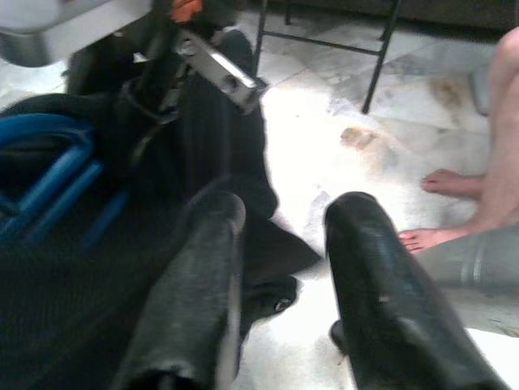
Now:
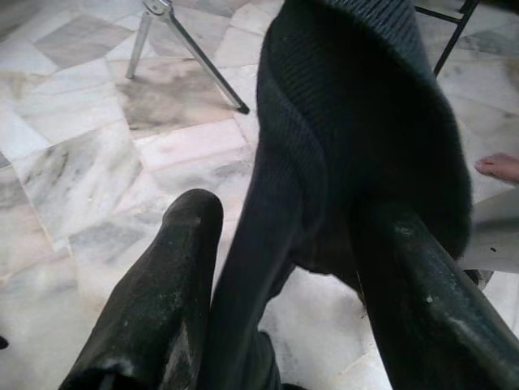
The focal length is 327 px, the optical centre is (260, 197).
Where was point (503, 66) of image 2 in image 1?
[427, 85]
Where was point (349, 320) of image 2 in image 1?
[326, 370]
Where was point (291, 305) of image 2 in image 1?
[265, 365]
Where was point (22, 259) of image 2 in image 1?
out of view
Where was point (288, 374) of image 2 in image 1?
out of view
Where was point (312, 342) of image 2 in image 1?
out of view
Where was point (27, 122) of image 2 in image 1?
out of view
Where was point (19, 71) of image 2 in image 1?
out of view
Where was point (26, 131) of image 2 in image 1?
out of view
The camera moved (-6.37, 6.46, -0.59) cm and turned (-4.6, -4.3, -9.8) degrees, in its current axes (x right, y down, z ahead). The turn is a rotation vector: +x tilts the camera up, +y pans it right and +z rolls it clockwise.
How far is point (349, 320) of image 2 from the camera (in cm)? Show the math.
In image 1: (326, 370)
Lens distortion: small
With the camera's turn undone = (326, 370) rotated by (4.6, 4.3, 9.8) degrees = (321, 350)
Parallax in y = 350 − 320 = 30 px
Pixels from centre = 350 − 197 = 153 px
Depth = (focal length × move down − pixels from centre × move ahead) ÷ parallax = (327 × 6.46 − 153 × (-0.59)) ÷ 30 = (2112.42 − (-90.27)) ÷ 30 = 2202.69 ÷ 30 = 73.4 cm
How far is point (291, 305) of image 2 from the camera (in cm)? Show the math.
In image 1: (265, 365)
Lens distortion: small
With the camera's turn undone = (265, 365) rotated by (4.6, 4.3, 9.8) degrees = (263, 334)
Parallax in y = 334 − 305 = 29 px
Pixels from centre = 334 − 197 = 137 px
Depth = (focal length × move down − pixels from centre × move ahead) ÷ parallax = (327 × 6.46 − 137 × (-0.59)) ÷ 29 = (2112.42 − (-80.83)) ÷ 29 = 2193.25 ÷ 29 = 75.6 cm
